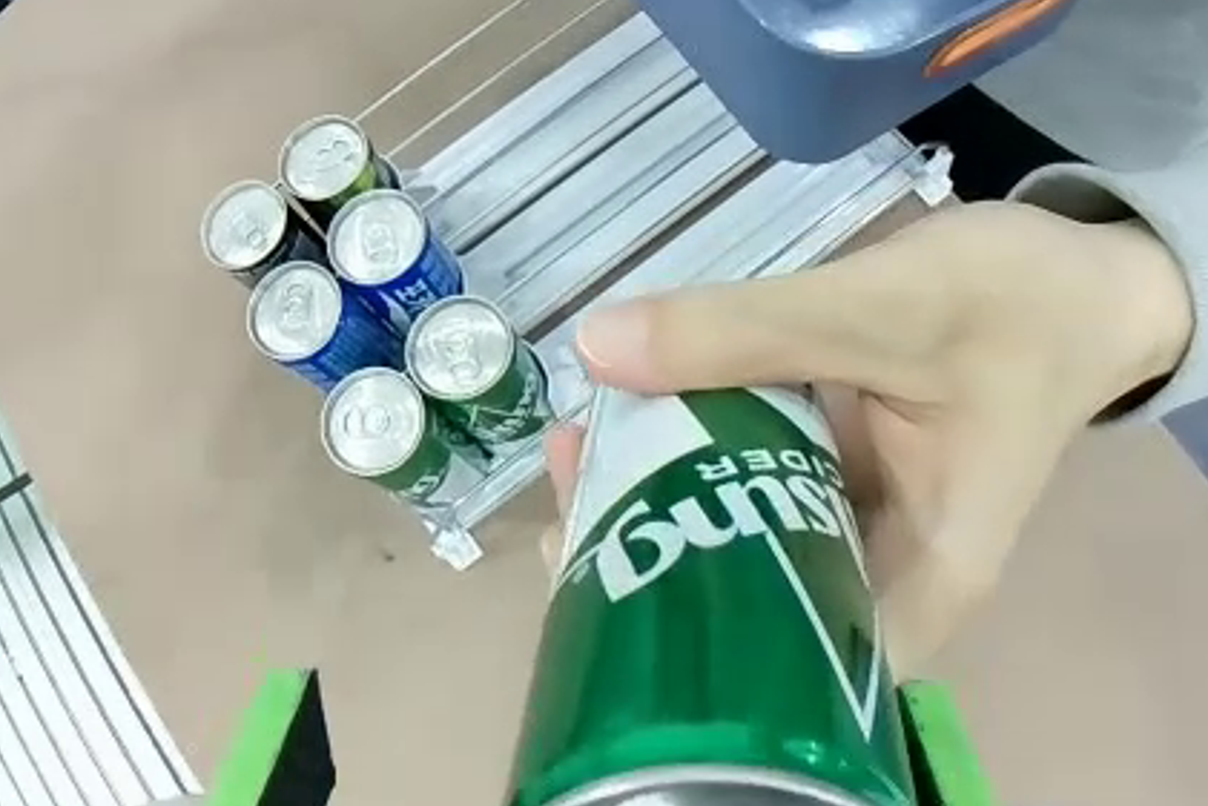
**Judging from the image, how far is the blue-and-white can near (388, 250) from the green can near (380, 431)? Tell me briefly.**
Approximately 3.6 in.

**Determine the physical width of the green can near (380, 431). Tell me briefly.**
Somewhere near 1.7 in.

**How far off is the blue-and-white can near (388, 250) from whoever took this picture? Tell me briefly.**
19.5 in from the camera.

